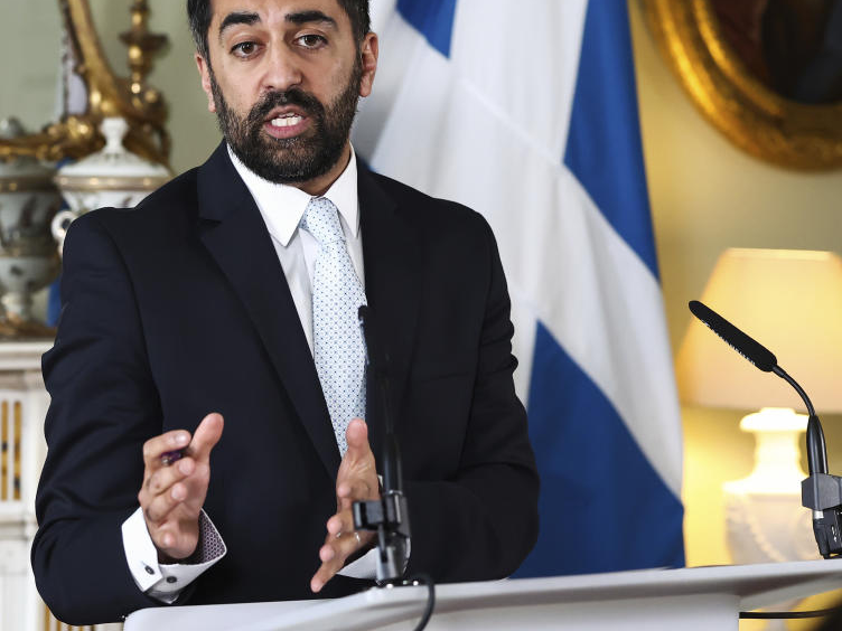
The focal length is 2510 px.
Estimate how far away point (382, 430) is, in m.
2.08
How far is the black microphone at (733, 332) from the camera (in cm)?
273.2
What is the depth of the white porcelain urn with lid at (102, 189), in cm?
477.0
